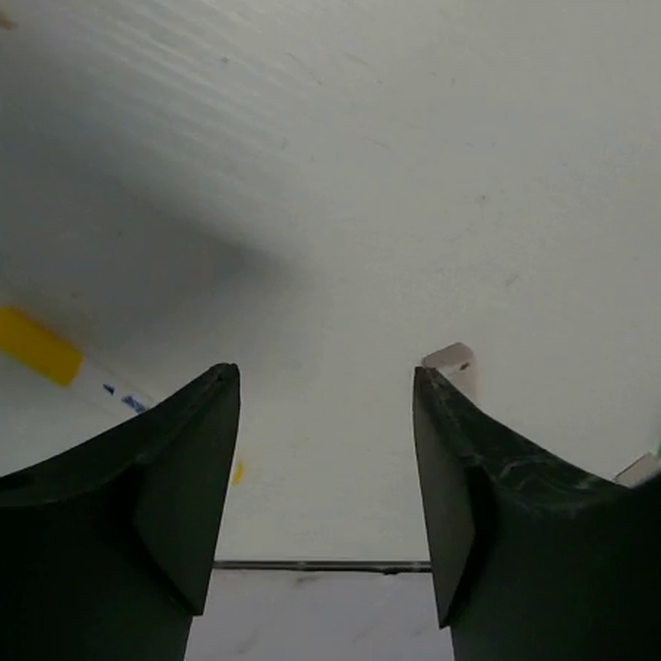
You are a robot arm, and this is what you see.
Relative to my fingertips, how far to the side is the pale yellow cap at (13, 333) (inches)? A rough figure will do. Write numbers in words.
left: four inches
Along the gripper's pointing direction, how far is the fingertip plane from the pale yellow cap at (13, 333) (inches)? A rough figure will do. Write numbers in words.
one inch
